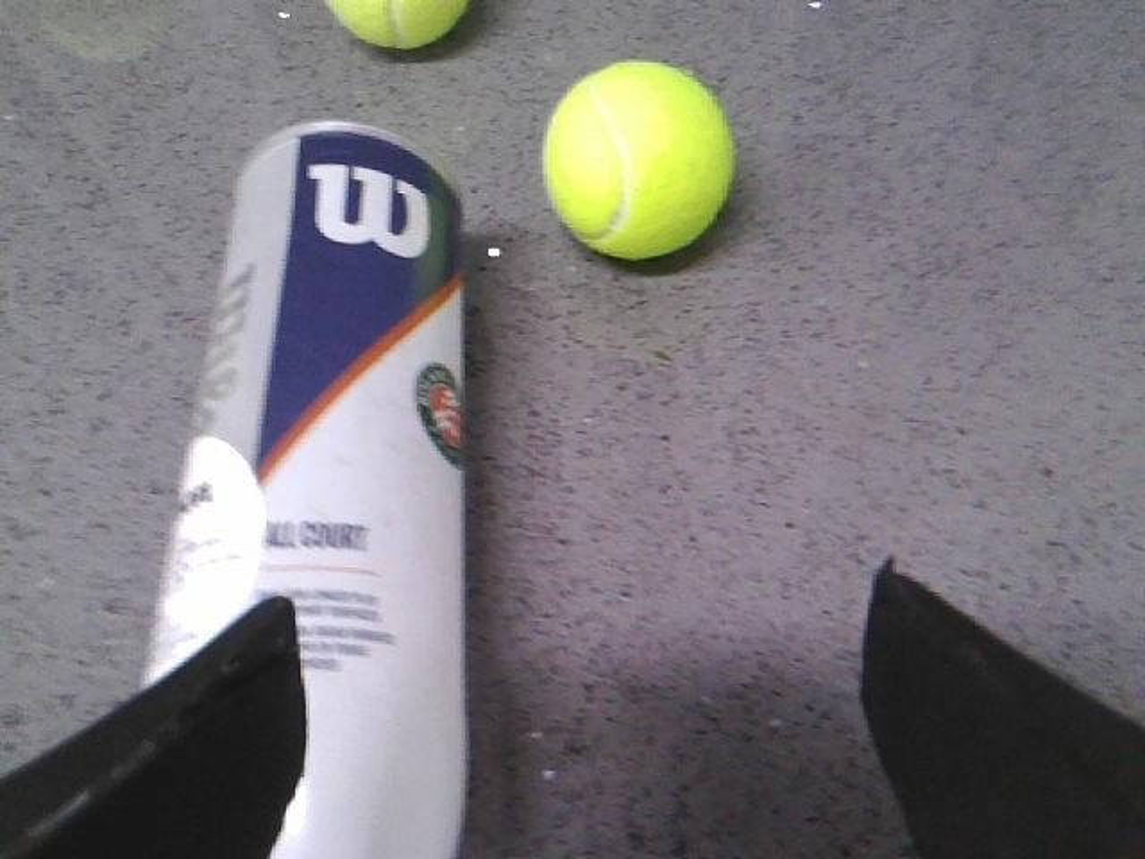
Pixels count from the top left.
<question>How far are the can located at column 319, row 493 and the tennis ball located at column 637, row 160 from each other, in metres?</question>
<answer>0.15 m</answer>
<question>How far from the camera would you say the can is, in metres?</question>
<answer>0.20 m</answer>
<question>depth from camera for the tennis ball located at column 637, row 160
Give it in metres.</question>
<answer>0.28 m</answer>
